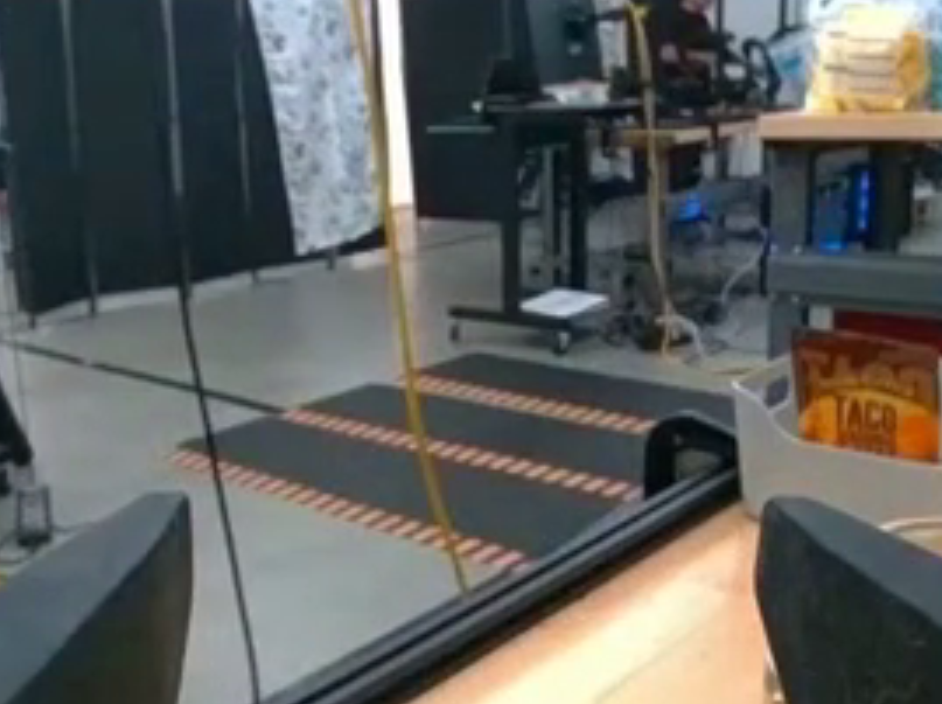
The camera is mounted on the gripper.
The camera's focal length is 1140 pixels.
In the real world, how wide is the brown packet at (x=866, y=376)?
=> I'd put it at 7.3 cm.
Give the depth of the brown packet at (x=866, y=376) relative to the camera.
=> Maybe 60.9 cm.
